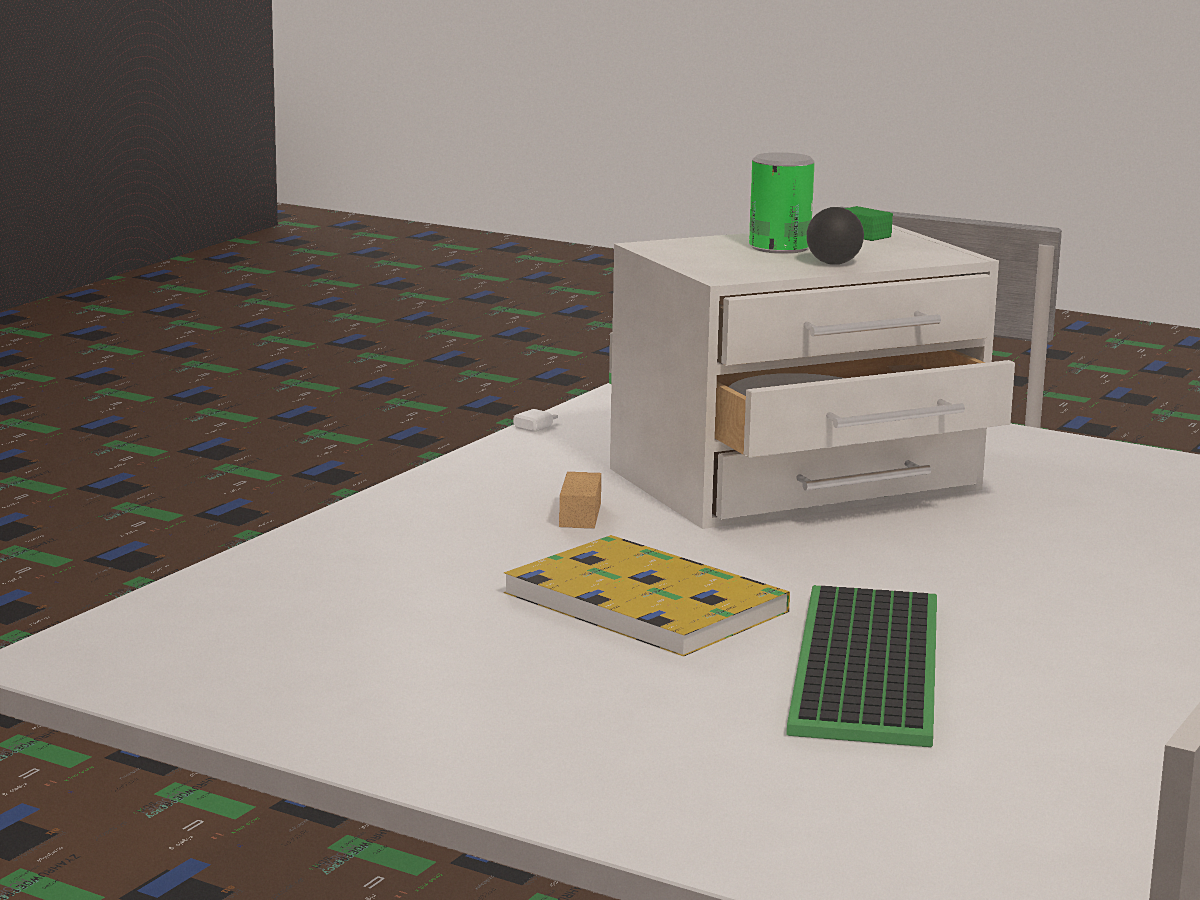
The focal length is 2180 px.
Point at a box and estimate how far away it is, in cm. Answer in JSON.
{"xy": [580, 500], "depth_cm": 248.2}
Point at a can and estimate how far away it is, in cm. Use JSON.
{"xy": [781, 202], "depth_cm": 257.0}
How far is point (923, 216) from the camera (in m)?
3.988
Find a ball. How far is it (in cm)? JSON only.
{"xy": [835, 235], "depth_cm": 249.8}
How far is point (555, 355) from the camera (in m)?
6.344
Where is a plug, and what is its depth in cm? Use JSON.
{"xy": [533, 420], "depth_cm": 285.1}
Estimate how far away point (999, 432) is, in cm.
289.3
